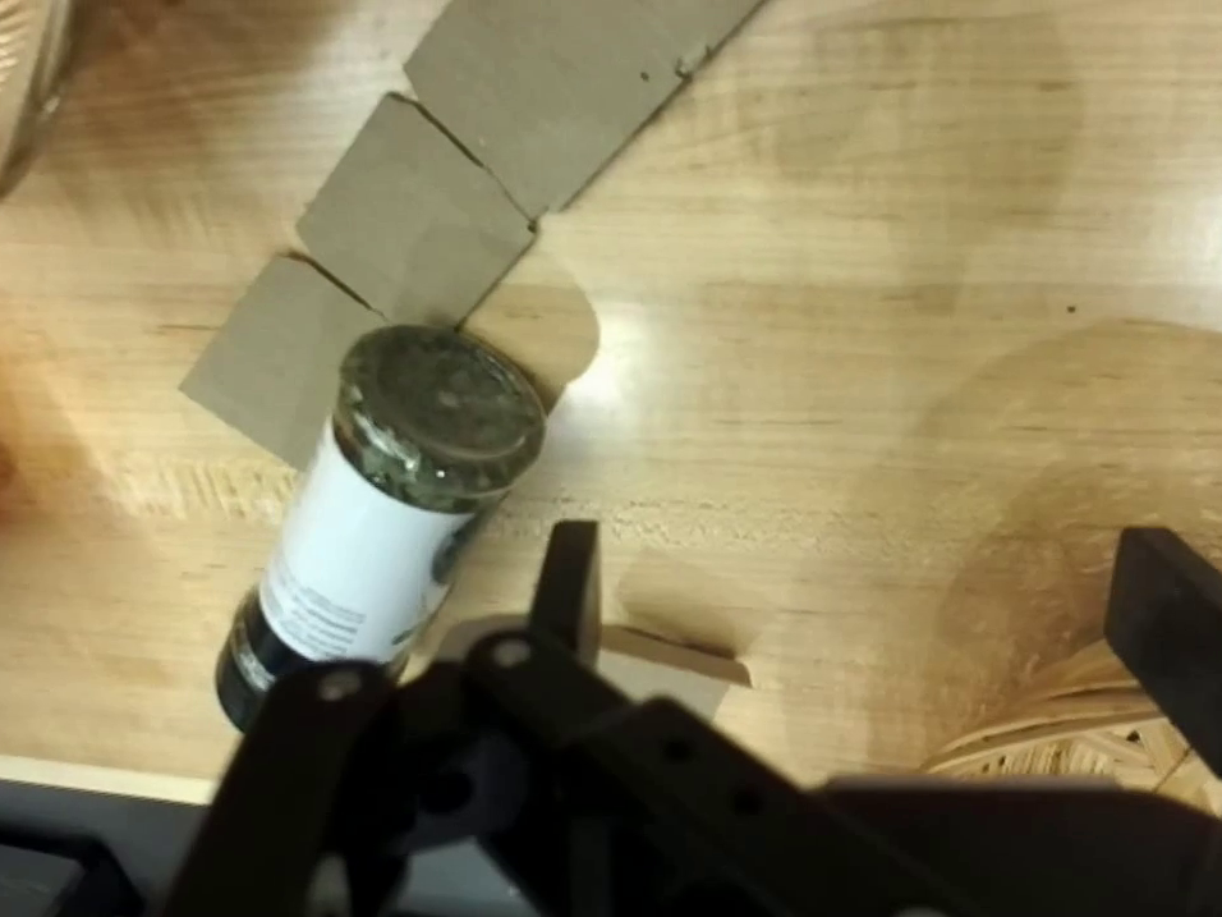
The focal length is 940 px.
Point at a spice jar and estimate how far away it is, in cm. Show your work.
Pixel: (431, 439)
Endpoints: (291, 506), (451, 573)
Size in the image = √((451 − 291)² + (573 − 506)²) = 173 px
Actual size ≈ 4.0 cm
Depth = focal length × actual size / size in the image = 940 × 4.0 / 173 = 21.7 cm
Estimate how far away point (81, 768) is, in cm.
38.8
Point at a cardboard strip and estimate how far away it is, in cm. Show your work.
Pixel: (413, 228)
Endpoints: (341, 159), (486, 293)
Size in the image = √((486 − 341)² + (293 − 159)²) = 197 px
Actual size ≈ 4.4 cm
Depth = focal length × actual size / size in the image = 940 × 4.4 / 197 = 21.0 cm
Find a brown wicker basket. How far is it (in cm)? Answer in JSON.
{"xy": [1084, 727], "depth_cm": 20.5}
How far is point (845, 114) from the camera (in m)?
0.192
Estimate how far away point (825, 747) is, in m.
0.294
